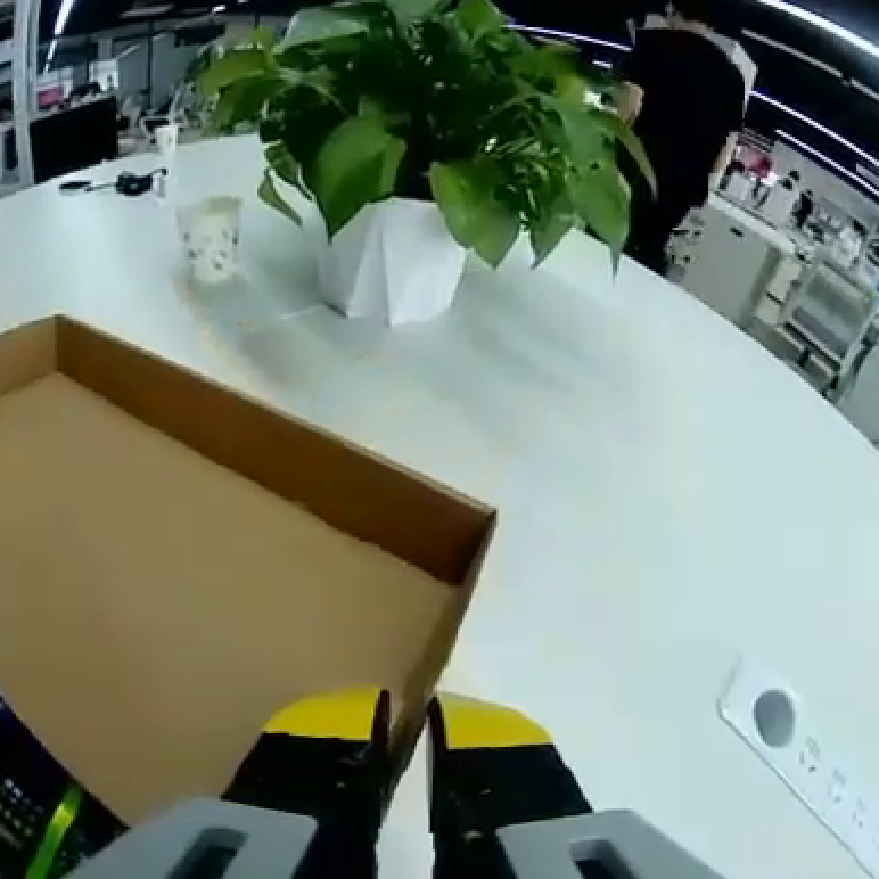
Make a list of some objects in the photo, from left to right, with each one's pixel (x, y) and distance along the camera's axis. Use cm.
1. black computer monitor: [85, 135]; 143.7 cm
2. white plant pot: [397, 260]; 36.9 cm

